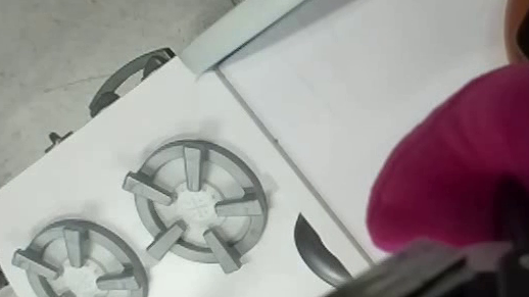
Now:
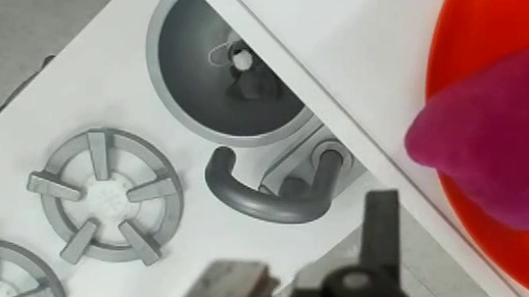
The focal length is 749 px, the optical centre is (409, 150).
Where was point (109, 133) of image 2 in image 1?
[205, 148]
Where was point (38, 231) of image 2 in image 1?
[129, 221]
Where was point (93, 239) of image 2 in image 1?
[179, 239]
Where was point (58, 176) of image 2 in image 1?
[152, 178]
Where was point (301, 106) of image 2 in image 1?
hidden
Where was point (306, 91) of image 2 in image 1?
out of view
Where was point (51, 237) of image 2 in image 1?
[140, 229]
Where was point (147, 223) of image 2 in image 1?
[230, 232]
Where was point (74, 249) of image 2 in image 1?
[160, 246]
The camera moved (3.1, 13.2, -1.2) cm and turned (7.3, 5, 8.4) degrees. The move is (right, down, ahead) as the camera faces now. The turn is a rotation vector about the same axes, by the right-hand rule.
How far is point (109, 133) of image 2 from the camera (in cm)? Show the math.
In image 1: (205, 148)
Lens distortion: small
Without the rotation = (205, 148) rotated by (-7.3, -5, -8.4) degrees = (140, 281)
Disparity in y = 281 − 133 = 148 px
Pixels from centre = 281 − 150 = 131 px
Depth = (focal length × move down − pixels from centre × move ahead) / disparity = (749 × 13.2 − 131 × (-1.2)) / 148 = (9886.8 − (-157.2)) / 148 = 10044 / 148 = 67.9 cm
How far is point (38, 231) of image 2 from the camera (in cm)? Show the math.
In image 1: (129, 221)
Lens distortion: small
Without the rotation = (129, 221) rotated by (-7.3, -5, -8.4) degrees = (66, 371)
Disparity in y = 371 − 231 = 140 px
Pixels from centre = 371 − 150 = 221 px
Depth = (focal length × move down − pixels from centre × move ahead) / disparity = (749 × 13.2 − 221 × (-1.2)) / 140 = (9886.8 − (-265.2)) / 140 = 10152 / 140 = 72.5 cm
